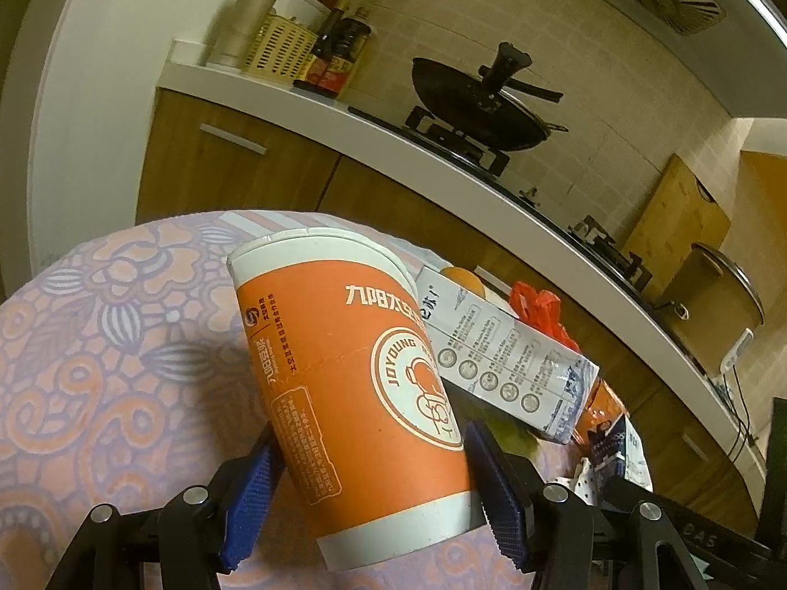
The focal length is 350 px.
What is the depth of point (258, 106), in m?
0.38
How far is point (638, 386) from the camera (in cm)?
42.2
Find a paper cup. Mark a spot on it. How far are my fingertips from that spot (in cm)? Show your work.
Where the fingertips would meet: pixel (376, 430), depth ≈ 13.1 cm
Paper cup: pixel (354, 394), depth ≈ 9.5 cm
Forward = object depth - fingertip depth = 9.5 - 13.1 = -3.6 cm
Right of the fingertips ≈ -0.6 cm
Down from the fingertips ≈ -2.0 cm
Distance = √(forward² + right² + down²) = √((-3.6)² + (-0.6)² + (-2.0)²) = 4.2 cm
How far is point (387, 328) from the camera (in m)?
0.11
